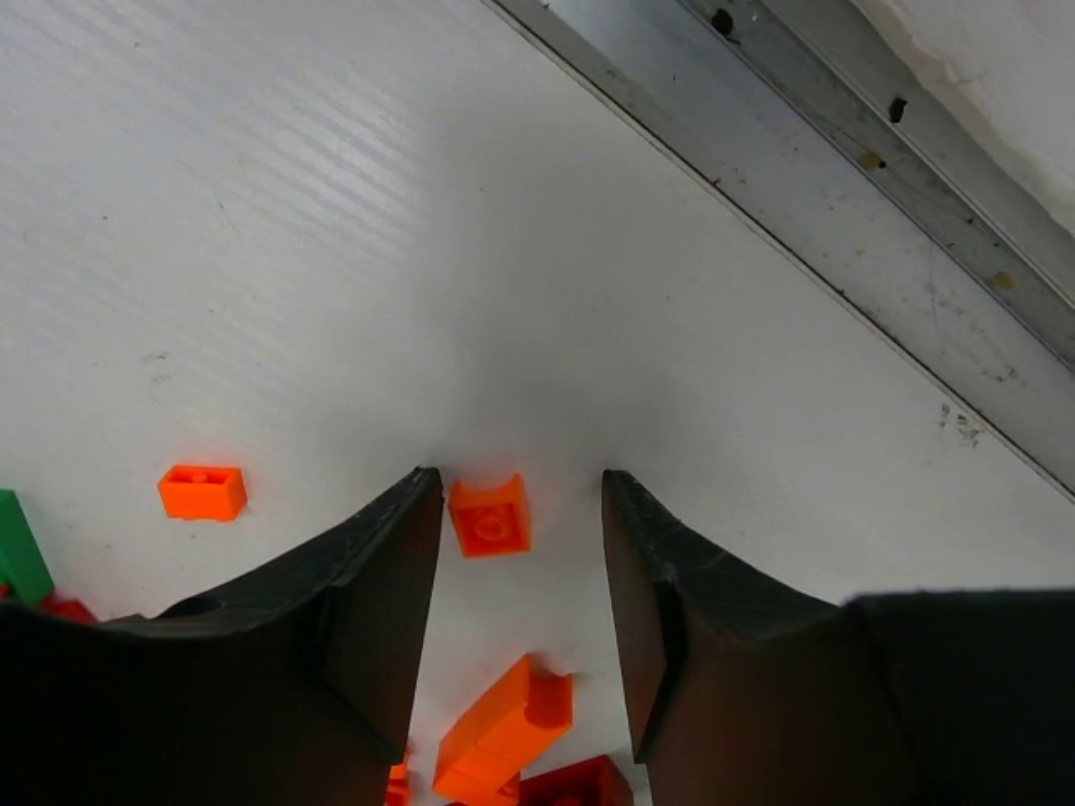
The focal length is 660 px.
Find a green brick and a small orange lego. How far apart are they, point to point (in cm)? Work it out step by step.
Green brick: at (24, 570), depth: about 16.2 cm
Small orange lego: at (491, 519), depth: about 14.6 cm
Difference in the image plane: about 11.9 cm
Depth difference = 16.2 - 14.6 = 1.6 cm
Distance = sqrt(difference in the image plane^2 + depth difference^2) = sqrt(11.9^2 + 1.6^2) = 12.0 cm
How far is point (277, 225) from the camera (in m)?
0.123
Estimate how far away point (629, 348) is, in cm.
13.4
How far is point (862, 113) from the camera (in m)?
0.122
